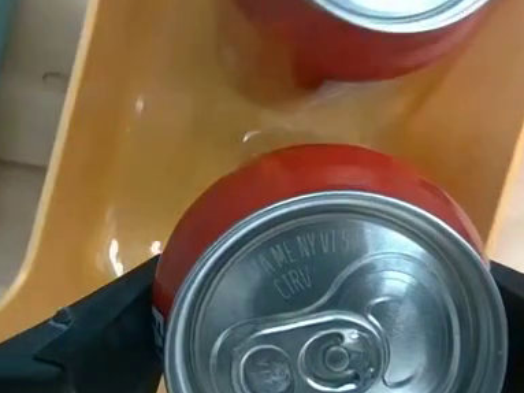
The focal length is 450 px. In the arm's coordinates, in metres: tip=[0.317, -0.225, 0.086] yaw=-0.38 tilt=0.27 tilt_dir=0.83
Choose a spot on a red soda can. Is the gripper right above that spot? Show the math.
Red soda can: pixel (324, 326)
Spot straight below the gripper: (323, 276)
Offset right in the image ≈ -0.007 m
Offset up in the image ≈ 0.002 m
Image right, in the arm's axes = (cos(yaw), sin(yaw)) = (cos(-0.38), sin(-0.38)) = (0.929, -0.371)
Image up, in the arm's axes = (-sin(yaw), cos(yaw)) = (0.371, 0.929)
Move = offset right · image right + offset up · image up = -0.007 · (0.929, -0.371) + 0.002 · (0.371, 0.929) = (-0.006, 0.004) m
New position = tip + move = (0.317, -0.225) + (-0.006, 0.004) = (0.311, -0.221) m
Distance to move = √((-0.006)² + 0.004²) = 0.007 m
Lined up (within 0.02 m)? 0.007 < 0.02, so yes
